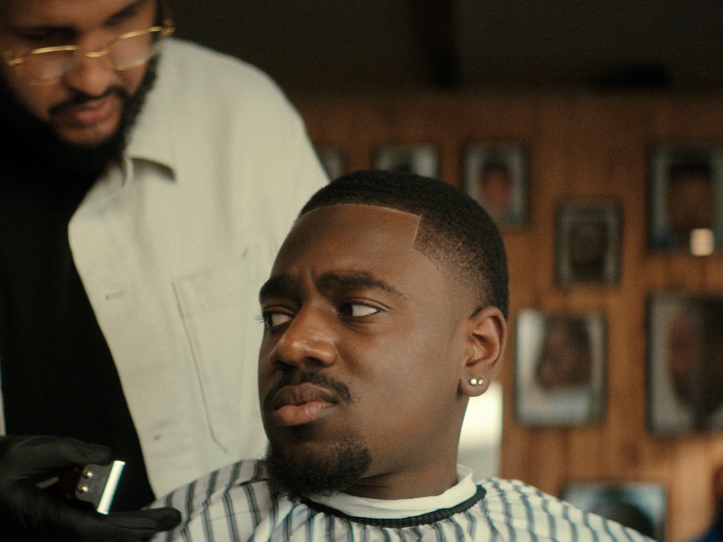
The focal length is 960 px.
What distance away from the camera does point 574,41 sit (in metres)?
3.86

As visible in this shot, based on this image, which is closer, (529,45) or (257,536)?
(257,536)

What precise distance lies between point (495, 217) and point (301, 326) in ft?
10.7

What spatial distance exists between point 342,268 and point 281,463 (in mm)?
225

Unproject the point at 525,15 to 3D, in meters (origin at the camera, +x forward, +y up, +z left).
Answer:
(3.56, 0.95, -0.61)

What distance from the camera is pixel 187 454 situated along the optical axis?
131 centimetres

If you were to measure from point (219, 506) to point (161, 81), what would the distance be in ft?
2.18

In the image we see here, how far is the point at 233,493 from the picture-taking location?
3.76 ft

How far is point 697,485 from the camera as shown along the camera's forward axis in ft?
13.6

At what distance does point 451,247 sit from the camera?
1145mm

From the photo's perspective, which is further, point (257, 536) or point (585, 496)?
point (585, 496)

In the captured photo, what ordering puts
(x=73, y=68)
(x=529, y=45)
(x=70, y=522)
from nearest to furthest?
(x=70, y=522)
(x=73, y=68)
(x=529, y=45)

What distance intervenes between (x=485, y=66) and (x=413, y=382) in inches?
129

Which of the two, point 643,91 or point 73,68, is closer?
point 73,68

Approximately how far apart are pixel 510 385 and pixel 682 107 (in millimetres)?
1436

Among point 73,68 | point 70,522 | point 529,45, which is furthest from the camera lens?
point 529,45

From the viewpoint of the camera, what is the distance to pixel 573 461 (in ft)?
13.7

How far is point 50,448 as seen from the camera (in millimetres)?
1046

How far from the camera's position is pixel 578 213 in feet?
13.8

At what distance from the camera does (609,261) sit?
4203 mm

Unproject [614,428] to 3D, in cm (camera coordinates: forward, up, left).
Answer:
(418, -69, -110)

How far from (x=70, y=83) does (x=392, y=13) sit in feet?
8.31

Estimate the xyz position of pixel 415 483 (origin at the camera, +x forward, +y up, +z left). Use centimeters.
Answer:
(113, -25, -6)
